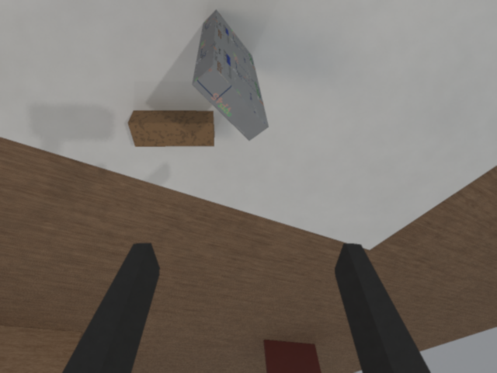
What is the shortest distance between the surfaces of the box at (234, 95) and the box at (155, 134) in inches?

2

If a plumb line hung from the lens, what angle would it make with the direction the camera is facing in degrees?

45

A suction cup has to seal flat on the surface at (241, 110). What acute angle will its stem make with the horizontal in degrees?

90

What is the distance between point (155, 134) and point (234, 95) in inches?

6

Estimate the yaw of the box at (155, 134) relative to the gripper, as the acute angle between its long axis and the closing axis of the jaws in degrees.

2

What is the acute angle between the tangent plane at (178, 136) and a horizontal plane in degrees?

0

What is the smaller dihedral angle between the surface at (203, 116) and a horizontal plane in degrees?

90

